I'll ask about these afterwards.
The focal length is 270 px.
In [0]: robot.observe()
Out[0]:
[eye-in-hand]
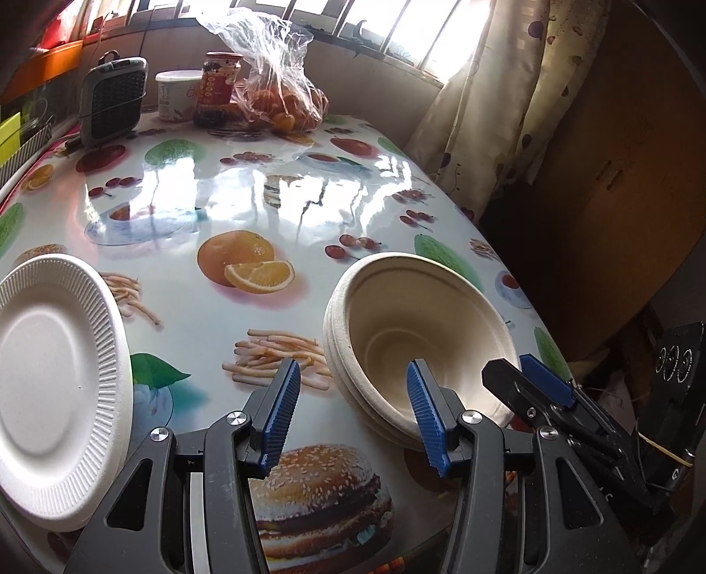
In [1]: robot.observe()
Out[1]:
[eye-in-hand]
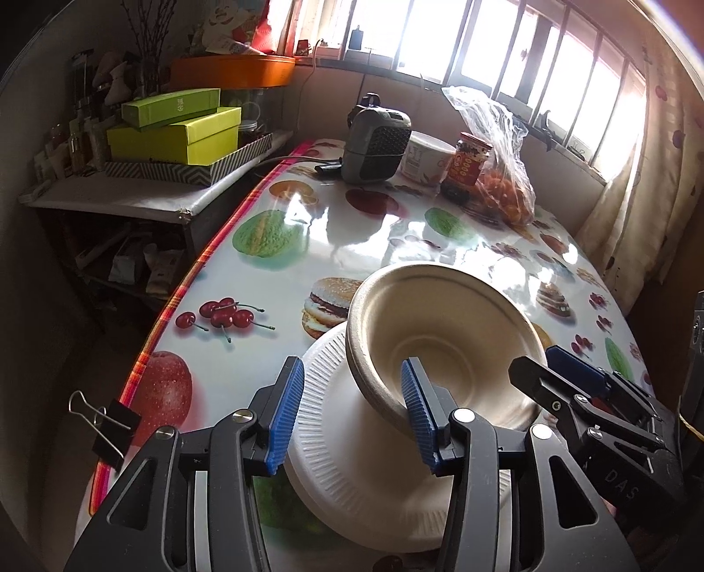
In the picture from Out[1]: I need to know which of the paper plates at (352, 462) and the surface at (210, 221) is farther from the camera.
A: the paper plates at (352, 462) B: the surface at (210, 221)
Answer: B
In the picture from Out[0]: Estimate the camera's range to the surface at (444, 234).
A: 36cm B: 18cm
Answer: A
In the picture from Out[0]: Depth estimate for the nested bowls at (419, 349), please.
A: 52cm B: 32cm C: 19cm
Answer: C
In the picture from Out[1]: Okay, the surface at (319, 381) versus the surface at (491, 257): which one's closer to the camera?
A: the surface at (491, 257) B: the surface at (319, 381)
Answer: B
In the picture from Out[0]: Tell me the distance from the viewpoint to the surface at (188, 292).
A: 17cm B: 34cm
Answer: A
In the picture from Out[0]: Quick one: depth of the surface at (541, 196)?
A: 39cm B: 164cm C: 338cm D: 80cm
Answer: D
